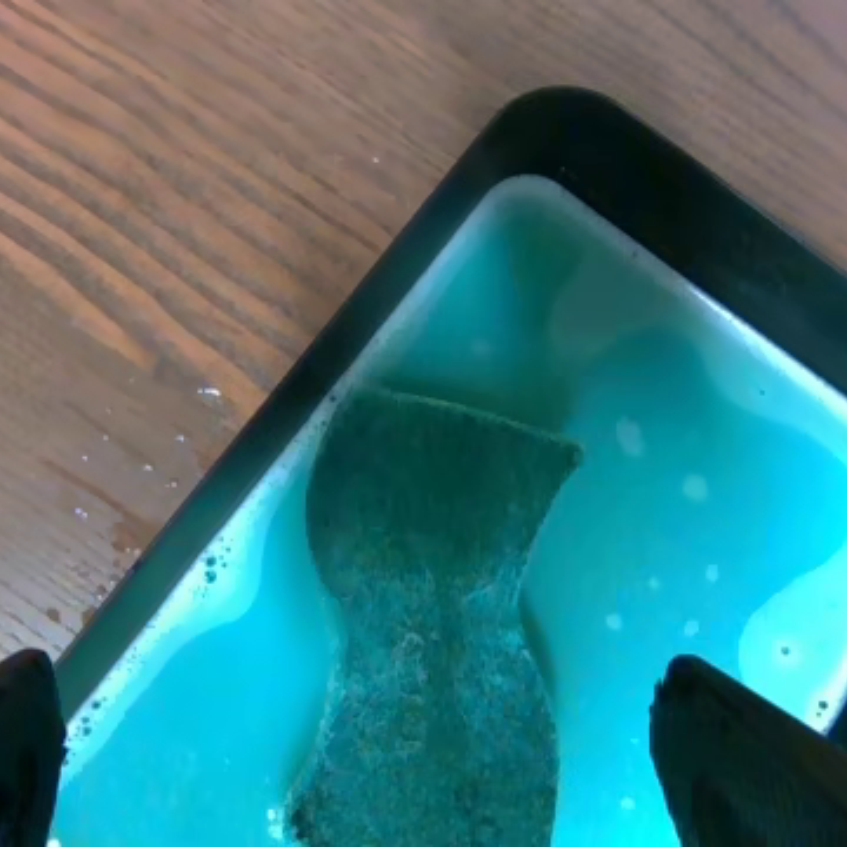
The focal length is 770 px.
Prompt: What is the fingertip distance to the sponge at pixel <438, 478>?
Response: The fingertips are 9.9 centimetres from the sponge at pixel <438, 478>.

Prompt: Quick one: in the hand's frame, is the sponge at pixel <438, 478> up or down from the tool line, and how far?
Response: The TCP, moving up or down in the end effector's frame to center on the sponge at pixel <438, 478>, needs to go 2.3 centimetres down.

